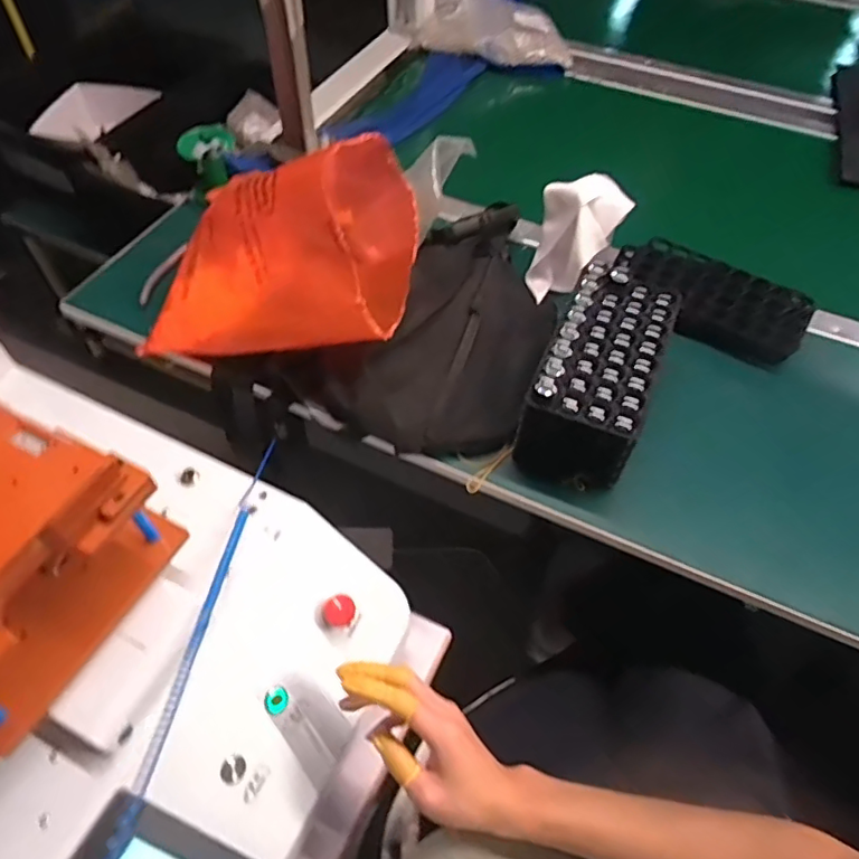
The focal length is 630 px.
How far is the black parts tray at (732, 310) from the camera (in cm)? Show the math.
Endpoints: (628, 264), (805, 333)
True size ≈ 21.7 cm
Size in the image = √((805 − 628)² + (333 − 264)²) = 190 px
Depth = focal length × true size / size in the image = 630 × 21.7 / 190 = 72.0 cm
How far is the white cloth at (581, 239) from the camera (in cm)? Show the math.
Endpoints: (609, 176), (531, 293)
True size ≈ 15.2 cm
Size in the image = √((609 − 531)² + (293 − 176)²) = 141 px
Depth = focal length × true size / size in the image = 630 × 15.2 / 141 = 67.9 cm
